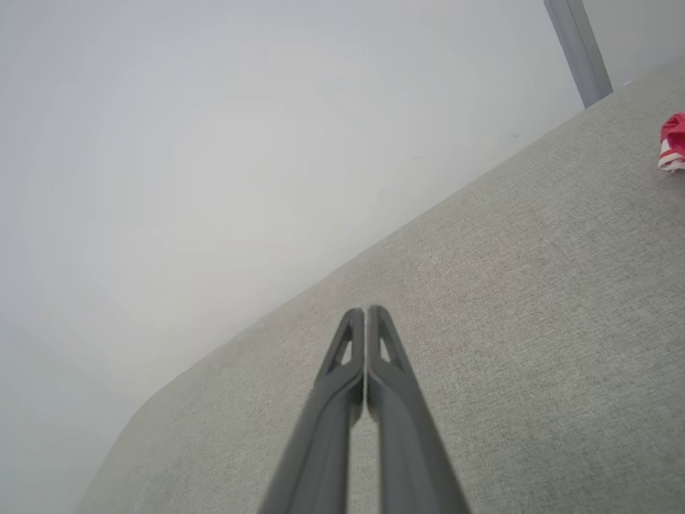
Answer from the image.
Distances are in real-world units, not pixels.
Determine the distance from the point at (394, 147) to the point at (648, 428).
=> ~480 mm
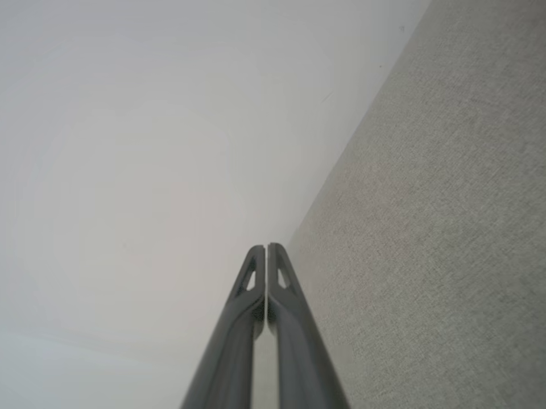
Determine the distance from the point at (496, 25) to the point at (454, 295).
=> ~201 mm
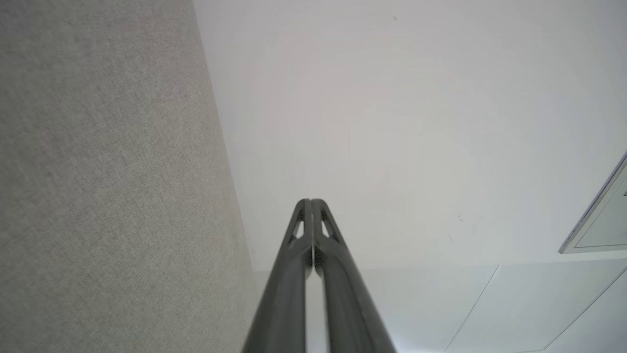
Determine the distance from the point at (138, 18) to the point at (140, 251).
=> ~202 mm
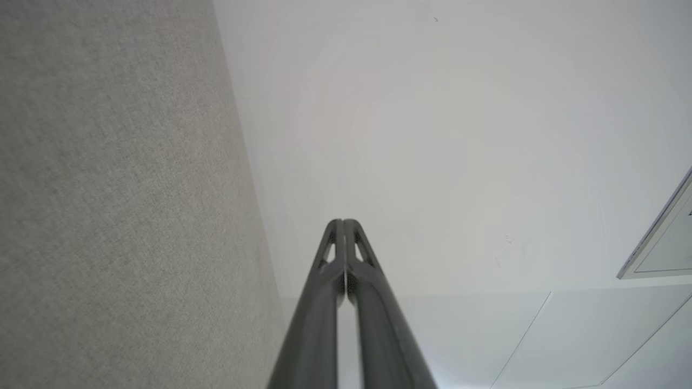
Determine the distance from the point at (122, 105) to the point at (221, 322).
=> ~241 mm
